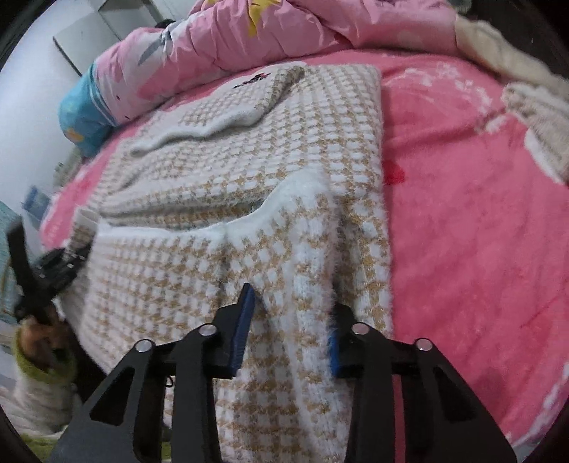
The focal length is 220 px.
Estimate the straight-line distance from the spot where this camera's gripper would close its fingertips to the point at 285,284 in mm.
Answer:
34

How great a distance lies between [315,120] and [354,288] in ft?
0.41

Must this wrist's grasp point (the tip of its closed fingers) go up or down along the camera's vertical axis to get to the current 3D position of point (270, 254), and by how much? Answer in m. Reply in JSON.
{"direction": "up", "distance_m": 0.026}

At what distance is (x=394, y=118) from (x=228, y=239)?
7.52 inches

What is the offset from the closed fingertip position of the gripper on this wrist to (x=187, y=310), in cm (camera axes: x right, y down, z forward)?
(-6.4, 1.3, 0.1)

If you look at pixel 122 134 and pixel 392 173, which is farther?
pixel 122 134

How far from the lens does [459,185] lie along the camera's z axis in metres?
0.12

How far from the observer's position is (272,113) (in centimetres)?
18.4

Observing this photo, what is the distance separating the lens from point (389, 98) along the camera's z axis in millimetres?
180

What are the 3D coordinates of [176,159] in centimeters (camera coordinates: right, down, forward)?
(-10.5, -7.6, 19.0)

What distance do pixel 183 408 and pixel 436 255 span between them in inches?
5.57

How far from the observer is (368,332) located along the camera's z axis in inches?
2.65

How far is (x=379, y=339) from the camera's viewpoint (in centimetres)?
6.3

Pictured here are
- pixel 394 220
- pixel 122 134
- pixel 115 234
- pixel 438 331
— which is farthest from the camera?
pixel 122 134

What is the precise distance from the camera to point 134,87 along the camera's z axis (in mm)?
387

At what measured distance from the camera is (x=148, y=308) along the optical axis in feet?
0.45

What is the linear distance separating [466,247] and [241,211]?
5.95 inches

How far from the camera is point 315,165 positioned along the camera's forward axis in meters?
0.13

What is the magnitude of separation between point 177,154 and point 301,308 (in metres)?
0.20

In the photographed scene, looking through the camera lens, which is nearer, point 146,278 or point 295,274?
point 295,274

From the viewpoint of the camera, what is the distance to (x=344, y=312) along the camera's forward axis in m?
0.08

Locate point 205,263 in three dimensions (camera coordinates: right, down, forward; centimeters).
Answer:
(-4.9, 1.8, 13.3)

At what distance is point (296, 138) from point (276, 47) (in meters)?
0.35

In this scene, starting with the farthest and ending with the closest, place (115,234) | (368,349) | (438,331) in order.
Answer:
1. (115,234)
2. (438,331)
3. (368,349)

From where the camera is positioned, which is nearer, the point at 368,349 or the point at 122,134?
the point at 368,349

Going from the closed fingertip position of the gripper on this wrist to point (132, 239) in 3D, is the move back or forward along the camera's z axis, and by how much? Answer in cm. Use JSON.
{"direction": "forward", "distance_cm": 2.8}

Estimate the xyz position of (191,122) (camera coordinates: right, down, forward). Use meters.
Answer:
(-0.107, -0.134, 0.217)
